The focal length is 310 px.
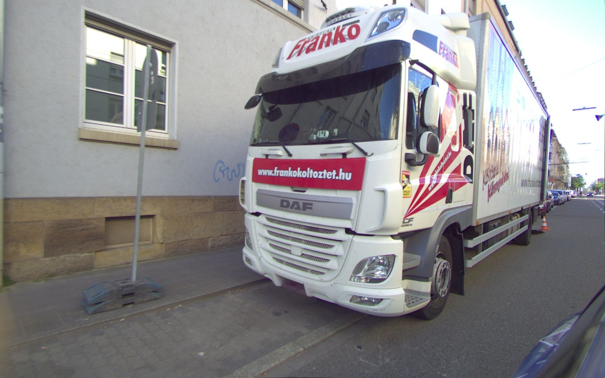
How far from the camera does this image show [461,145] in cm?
414

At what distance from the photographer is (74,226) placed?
15.3ft

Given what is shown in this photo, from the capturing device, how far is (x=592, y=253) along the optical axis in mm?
7614

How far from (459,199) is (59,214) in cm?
547

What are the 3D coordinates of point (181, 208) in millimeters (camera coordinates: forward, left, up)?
(5898, 2200, -414)

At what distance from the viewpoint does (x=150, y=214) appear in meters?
5.63

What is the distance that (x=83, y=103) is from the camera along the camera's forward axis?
4.79m

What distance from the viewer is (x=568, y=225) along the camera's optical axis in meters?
13.7

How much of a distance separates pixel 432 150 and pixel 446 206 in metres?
0.82

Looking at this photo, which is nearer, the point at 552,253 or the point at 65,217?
the point at 65,217

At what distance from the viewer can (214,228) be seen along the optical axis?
21.0ft

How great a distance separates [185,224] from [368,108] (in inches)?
168

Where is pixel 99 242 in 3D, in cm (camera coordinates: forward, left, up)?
(490, 311, -86)

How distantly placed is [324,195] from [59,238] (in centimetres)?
397

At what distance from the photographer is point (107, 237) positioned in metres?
5.14

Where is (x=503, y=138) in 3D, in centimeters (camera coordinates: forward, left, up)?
(540, -354, 78)

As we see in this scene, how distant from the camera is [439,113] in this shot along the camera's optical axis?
3.08 m

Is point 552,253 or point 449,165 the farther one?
point 552,253

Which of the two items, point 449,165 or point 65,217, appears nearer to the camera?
point 449,165

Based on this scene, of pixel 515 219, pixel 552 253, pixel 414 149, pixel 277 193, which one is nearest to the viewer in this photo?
pixel 414 149

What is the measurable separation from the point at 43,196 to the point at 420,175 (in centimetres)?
498

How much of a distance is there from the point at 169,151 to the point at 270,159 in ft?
9.01

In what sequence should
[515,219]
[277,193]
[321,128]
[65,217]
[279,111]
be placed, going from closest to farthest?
[321,128] < [277,193] < [279,111] < [65,217] < [515,219]
